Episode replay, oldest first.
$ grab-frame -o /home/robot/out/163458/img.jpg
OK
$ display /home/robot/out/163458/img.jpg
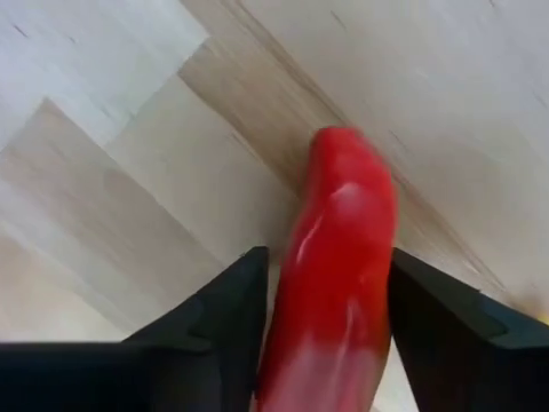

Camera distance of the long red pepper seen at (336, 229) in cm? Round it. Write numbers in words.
Eight centimetres
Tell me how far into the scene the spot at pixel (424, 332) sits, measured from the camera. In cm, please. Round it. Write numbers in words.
Eight centimetres
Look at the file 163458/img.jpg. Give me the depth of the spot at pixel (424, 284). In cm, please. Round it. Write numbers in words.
Eight centimetres
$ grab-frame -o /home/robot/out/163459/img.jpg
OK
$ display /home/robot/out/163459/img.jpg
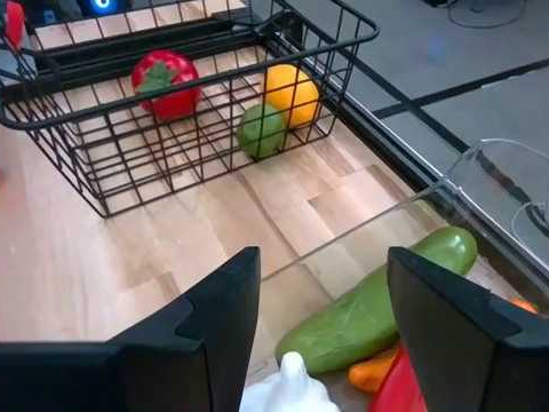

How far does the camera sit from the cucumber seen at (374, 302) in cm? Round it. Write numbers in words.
Twenty-three centimetres
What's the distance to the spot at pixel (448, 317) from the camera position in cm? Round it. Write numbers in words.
Eight centimetres
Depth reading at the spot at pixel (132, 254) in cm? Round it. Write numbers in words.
Thirty-one centimetres
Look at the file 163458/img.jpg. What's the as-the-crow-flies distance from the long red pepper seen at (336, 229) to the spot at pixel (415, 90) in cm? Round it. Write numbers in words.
Four centimetres
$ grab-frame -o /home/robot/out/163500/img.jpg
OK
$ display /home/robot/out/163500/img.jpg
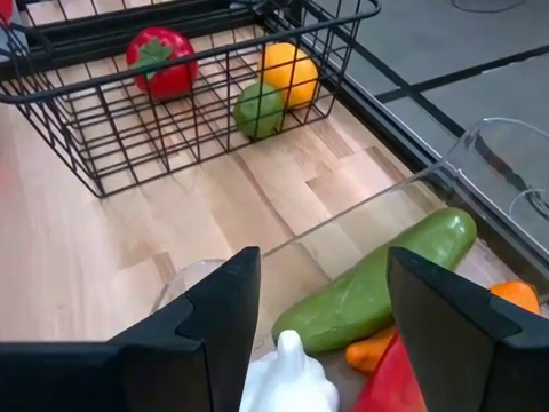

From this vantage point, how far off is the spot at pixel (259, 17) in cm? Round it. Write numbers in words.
Fifty-one centimetres
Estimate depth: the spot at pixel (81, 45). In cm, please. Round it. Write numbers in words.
Forty-four centimetres
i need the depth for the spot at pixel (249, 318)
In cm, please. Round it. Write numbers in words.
Nine centimetres
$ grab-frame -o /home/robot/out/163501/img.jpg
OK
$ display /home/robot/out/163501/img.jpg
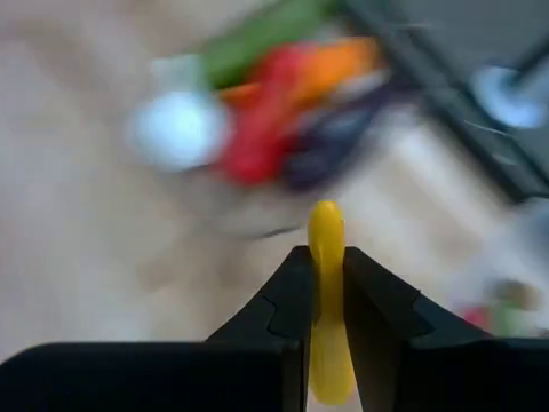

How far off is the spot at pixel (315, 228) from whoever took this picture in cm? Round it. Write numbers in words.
Ten centimetres
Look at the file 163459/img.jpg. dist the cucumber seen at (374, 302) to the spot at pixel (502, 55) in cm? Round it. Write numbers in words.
Two hundred sixty-six centimetres
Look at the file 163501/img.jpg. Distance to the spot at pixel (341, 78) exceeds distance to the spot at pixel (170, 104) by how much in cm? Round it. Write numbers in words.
Six centimetres
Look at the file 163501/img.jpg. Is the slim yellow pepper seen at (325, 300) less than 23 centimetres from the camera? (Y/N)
Y
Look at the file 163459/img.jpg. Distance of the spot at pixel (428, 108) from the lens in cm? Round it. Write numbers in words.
One hundred eighty-seven centimetres
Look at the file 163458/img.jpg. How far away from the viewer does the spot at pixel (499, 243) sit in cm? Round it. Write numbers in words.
Ten centimetres
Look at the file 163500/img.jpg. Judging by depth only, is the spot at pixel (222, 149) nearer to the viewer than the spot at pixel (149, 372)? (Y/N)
N
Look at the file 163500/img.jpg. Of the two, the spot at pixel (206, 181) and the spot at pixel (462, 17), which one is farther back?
The spot at pixel (462, 17)
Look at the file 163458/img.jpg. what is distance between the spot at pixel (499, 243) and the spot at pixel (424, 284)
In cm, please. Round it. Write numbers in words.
Four centimetres
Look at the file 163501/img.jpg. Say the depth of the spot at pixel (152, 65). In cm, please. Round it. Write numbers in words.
Thirty-one centimetres
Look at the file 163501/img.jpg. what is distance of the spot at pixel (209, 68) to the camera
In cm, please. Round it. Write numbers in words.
Twenty-seven centimetres
